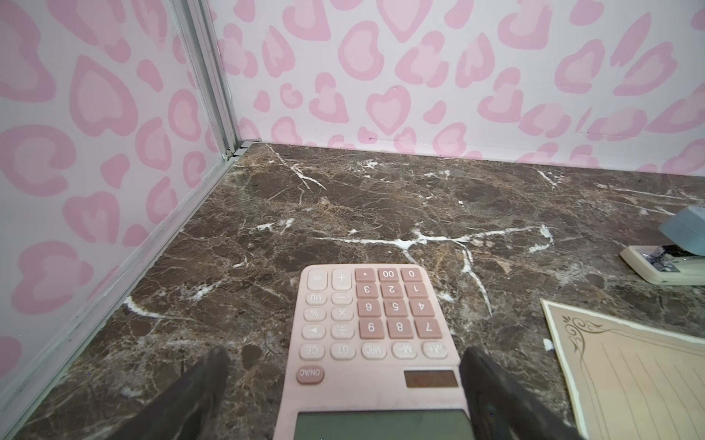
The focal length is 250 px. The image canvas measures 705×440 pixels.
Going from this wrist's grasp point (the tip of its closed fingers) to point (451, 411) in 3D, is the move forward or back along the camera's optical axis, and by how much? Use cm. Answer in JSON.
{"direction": "forward", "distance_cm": 4.8}

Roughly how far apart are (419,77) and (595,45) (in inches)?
9.01

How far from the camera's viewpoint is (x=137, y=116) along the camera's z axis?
0.309 metres

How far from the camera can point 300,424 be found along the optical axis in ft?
0.440

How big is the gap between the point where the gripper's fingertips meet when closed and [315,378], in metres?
0.077

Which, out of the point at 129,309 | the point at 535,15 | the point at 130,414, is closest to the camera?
the point at 130,414

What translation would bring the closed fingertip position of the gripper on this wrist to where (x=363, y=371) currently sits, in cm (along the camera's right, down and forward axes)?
(1.4, 4.2, 6.7)

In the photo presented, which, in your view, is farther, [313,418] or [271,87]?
[271,87]

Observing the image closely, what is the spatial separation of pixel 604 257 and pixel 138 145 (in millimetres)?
558

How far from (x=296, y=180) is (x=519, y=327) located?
0.982 ft

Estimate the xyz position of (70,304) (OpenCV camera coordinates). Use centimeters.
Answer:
(-28.1, 8.2, 25.3)

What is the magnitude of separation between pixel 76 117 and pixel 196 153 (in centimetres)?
16.7

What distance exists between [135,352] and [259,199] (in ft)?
0.621

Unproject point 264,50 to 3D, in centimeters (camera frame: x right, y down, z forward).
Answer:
(-12.5, -25.1, 39.0)

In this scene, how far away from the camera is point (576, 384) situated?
0.591 feet

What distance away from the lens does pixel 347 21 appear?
35.3 cm

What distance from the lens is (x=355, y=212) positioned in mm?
311

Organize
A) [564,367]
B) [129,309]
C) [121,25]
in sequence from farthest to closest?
[121,25]
[129,309]
[564,367]

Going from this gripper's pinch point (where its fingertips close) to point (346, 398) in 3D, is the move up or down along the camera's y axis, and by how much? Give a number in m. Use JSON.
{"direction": "down", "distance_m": 0.050}

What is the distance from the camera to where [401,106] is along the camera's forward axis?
1.351 feet

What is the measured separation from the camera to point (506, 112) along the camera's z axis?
0.396 metres

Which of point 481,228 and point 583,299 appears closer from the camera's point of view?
point 583,299

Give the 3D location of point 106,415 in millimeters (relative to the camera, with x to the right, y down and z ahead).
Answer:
(-158, 123, 164)

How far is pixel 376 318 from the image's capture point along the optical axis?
0.193 metres

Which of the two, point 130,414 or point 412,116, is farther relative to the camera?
point 412,116

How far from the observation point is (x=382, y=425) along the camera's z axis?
0.135 metres

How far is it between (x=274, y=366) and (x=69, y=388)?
0.472 ft
